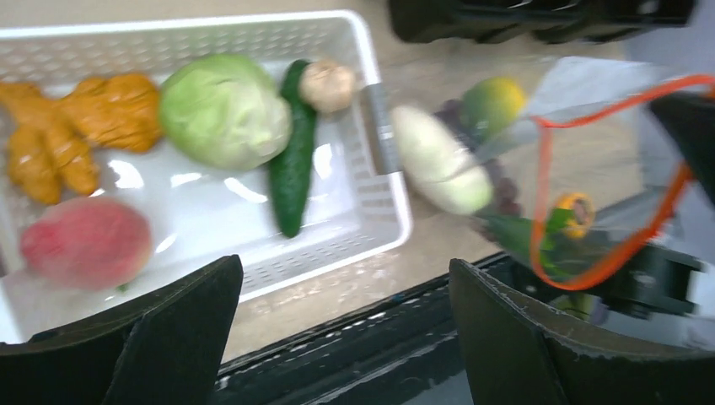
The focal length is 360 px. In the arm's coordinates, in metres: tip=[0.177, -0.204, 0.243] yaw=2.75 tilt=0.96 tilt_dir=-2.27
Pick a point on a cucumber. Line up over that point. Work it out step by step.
Cucumber: at (291, 164)
Going straight down, the gripper lands at: (260, 239)
Gap right in the picture ~ 0.021 m
Gap up in the picture ~ 0.069 m
Picture right, in the arm's axes = (cos(yaw), sin(yaw)) = (cos(2.75), sin(2.75)) = (-0.924, 0.382)
Picture up, in the arm's axes = (-sin(yaw), cos(yaw)) = (-0.382, -0.924)
Move = gap right * picture right + gap up * picture up = 0.021 * (-0.924, 0.382) + 0.069 * (-0.382, -0.924) = (-0.046, -0.056) m
New position = tip + move = (0.177, -0.204) + (-0.046, -0.056) = (0.131, -0.260) m
Length of the move = sqrt((-0.046)**2 + (-0.056)**2) = 0.072 m
Already lined up (within 0.02 m)? 0.072 >= 0.02, so no
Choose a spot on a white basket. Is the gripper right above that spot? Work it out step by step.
White basket: at (219, 225)
Going straight down, the gripper lands at: (260, 239)
Gap right in the picture ~ -0.037 m
Gap up in the picture ~ 0.014 m
Picture right, in the arm's axes = (cos(yaw), sin(yaw)) = (cos(2.75), sin(2.75)) = (-0.924, 0.382)
Picture up, in the arm's axes = (-sin(yaw), cos(yaw)) = (-0.382, -0.924)
Move = gap right * picture right + gap up * picture up = -0.037 * (-0.924, 0.382) + 0.014 * (-0.382, -0.924) = (0.029, -0.027) m
New position = tip + move = (0.177, -0.204) + (0.029, -0.027) = (0.206, -0.231) m
Length of the move = sqrt(0.029**2 + (-0.027)**2) = 0.040 m
Lined up (within 0.02 m)? 0.040 >= 0.02, so no
